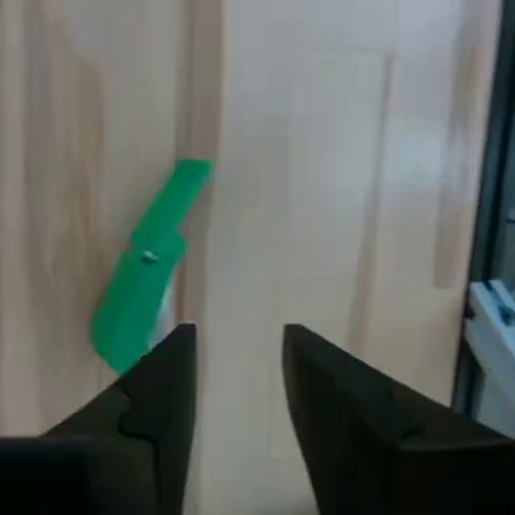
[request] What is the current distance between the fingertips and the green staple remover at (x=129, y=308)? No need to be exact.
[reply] 2 inches.
